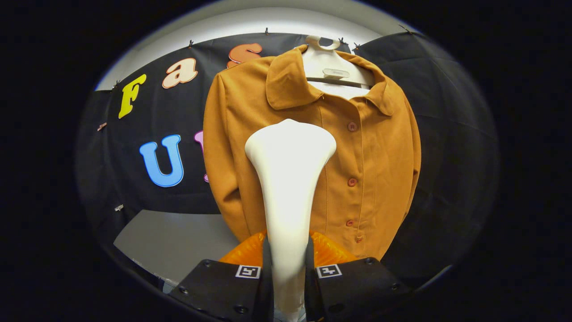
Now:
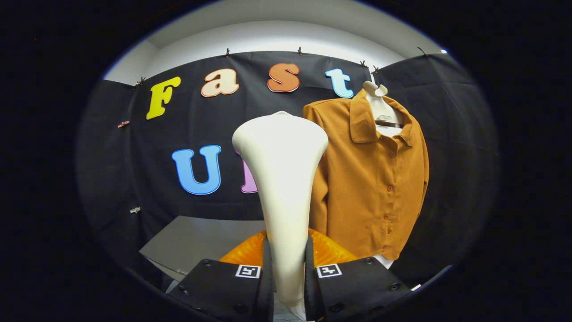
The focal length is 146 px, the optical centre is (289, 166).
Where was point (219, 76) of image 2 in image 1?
[179, 66]
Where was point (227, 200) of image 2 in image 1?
[192, 191]
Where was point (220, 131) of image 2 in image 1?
[179, 120]
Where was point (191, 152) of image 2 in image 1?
[155, 144]
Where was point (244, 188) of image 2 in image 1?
[206, 178]
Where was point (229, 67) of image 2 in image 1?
[190, 57]
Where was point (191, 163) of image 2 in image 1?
[156, 155]
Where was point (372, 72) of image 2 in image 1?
[352, 49]
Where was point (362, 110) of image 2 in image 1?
[286, 63]
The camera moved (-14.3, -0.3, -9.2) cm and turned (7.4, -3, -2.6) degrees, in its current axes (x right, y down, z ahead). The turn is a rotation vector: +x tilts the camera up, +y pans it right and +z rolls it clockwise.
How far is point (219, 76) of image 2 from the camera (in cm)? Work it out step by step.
Same point in image 1: (179, 66)
Lens distortion: too large to triangulate
Estimated depth ≈ 61.2 cm
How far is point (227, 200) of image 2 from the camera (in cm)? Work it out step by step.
Same point in image 1: (192, 191)
Lens distortion: too large to triangulate
Estimated depth ≈ 74.0 cm
